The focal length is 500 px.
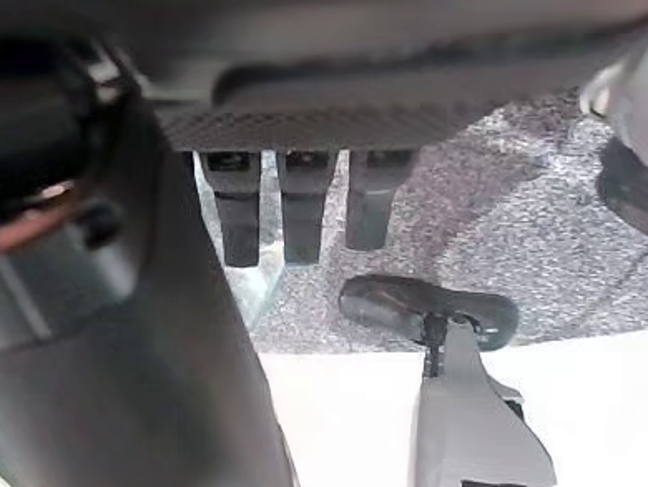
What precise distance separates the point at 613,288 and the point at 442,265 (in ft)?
0.598

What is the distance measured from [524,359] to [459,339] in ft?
0.528

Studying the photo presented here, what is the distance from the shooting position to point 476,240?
619mm

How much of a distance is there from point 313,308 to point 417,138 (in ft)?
2.059

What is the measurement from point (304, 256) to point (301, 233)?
0.017 meters

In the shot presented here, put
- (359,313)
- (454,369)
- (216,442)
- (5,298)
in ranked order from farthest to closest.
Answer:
1. (359,313)
2. (454,369)
3. (216,442)
4. (5,298)

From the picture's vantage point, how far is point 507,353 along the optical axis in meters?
0.664

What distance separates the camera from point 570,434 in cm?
68.9

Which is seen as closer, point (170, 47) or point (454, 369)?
point (170, 47)

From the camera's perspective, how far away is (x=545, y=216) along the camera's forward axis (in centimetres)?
59.3

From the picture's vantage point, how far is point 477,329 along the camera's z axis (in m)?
0.610

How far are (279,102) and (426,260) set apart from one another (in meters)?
0.593

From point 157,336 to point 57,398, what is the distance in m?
0.014

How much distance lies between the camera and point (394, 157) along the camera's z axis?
121mm

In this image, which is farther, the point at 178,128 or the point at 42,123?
the point at 178,128

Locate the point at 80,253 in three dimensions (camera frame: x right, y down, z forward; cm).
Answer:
(-2.6, 0.1, 5.0)

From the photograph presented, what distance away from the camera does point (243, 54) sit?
53mm

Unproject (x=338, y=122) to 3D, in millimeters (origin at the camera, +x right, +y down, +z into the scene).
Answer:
(2, -17, 75)

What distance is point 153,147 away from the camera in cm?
5.9

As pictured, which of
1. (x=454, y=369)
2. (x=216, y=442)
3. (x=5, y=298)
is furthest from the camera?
(x=454, y=369)

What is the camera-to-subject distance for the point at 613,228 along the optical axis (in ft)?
1.915

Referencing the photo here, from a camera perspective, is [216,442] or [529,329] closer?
[216,442]

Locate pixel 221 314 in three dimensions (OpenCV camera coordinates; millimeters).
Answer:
(-15, 10, 69)
